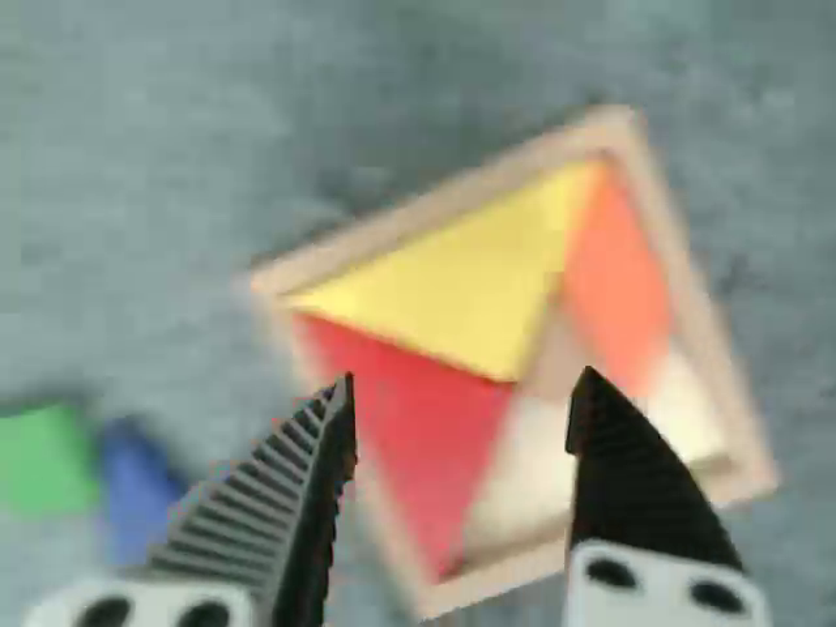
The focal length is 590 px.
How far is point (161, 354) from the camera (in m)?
0.183
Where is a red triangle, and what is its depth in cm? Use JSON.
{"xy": [427, 414], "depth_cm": 17.2}
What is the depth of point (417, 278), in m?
0.167
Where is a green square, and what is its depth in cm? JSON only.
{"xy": [47, 463], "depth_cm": 18.0}
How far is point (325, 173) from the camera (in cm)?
17.0
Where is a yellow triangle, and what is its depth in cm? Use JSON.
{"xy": [457, 297], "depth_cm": 16.8}
